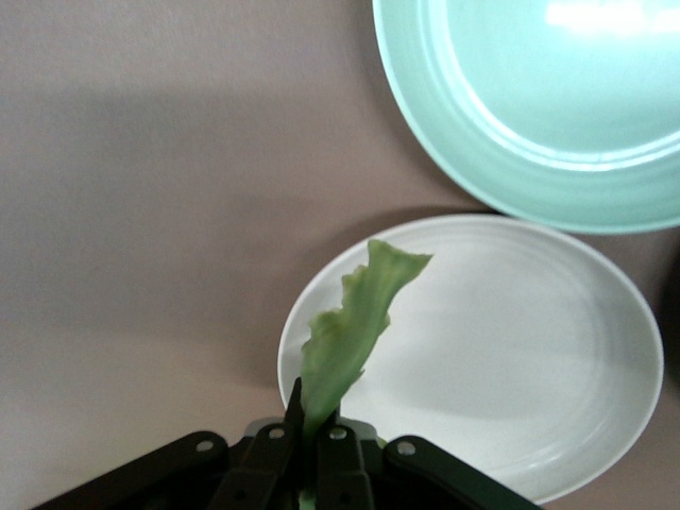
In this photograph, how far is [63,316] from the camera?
26.9 cm

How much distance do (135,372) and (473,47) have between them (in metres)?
0.280

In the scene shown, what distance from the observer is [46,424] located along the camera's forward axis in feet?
1.033

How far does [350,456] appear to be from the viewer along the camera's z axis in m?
0.108

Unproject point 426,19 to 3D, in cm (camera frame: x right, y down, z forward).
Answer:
(3.3, -9.6, 16.4)

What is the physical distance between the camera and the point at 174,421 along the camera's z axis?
0.294 m

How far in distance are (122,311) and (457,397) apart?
214 mm

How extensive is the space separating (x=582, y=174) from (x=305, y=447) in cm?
16.0

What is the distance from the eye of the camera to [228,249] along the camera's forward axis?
233 millimetres

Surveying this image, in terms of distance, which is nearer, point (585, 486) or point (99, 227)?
point (99, 227)

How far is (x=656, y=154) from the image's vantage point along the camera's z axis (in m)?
0.174

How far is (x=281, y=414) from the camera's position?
278 mm

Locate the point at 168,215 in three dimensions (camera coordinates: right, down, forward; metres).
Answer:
(-0.098, -0.025, 0.229)

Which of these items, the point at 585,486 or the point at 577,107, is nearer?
the point at 577,107

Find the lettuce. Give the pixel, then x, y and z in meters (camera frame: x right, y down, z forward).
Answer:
(357,329), at (0.004, 0.022, 0.130)

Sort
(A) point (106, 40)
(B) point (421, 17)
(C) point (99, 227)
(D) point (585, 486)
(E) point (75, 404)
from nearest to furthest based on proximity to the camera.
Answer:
(B) point (421, 17)
(A) point (106, 40)
(C) point (99, 227)
(D) point (585, 486)
(E) point (75, 404)

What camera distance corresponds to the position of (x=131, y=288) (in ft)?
0.830

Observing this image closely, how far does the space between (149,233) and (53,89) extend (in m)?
0.085
